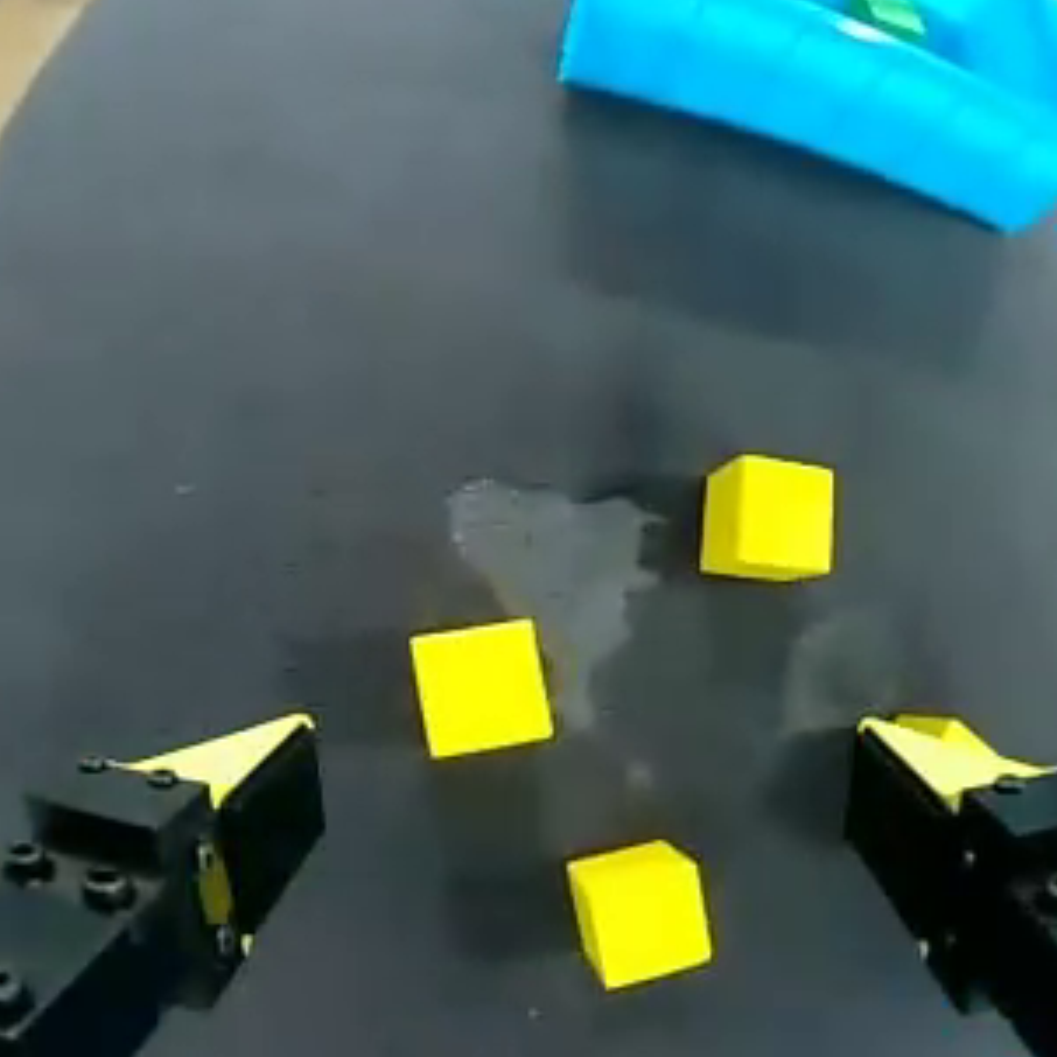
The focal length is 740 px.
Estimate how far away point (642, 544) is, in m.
0.220
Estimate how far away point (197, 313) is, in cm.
20.8
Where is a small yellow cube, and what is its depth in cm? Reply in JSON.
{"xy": [484, 694], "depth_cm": 17.3}
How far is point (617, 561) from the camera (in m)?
0.217
